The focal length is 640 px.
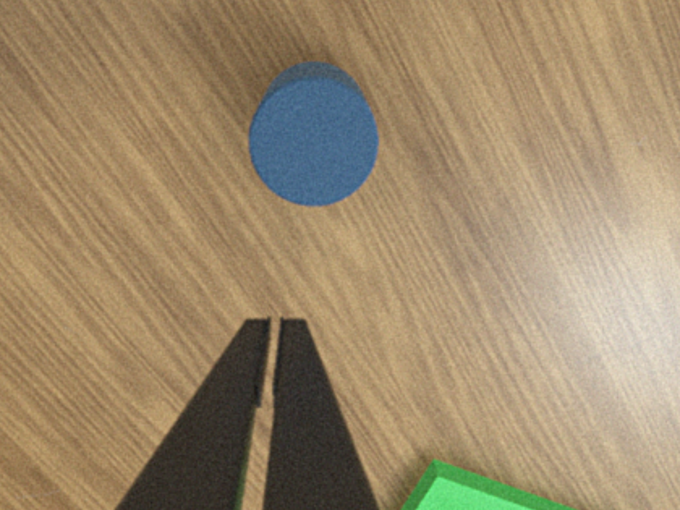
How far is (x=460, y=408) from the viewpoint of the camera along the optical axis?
0.775ft

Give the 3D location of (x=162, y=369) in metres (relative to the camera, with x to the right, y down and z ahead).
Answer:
(-0.064, 0.041, 0.226)

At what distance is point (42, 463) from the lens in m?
0.240

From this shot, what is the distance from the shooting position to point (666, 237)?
0.699 ft

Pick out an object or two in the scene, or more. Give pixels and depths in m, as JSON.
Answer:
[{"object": "cylinder", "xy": [313, 135], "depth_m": 0.159}]

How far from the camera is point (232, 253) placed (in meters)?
0.210

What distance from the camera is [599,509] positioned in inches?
10.10

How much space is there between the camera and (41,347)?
0.724ft

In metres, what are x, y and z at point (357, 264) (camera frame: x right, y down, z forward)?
(0.006, 0.003, 0.213)

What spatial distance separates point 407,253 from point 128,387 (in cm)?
11.1

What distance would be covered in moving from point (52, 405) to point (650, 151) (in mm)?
222

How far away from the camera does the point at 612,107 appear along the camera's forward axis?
0.197 m

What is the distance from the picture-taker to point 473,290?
21.8 centimetres
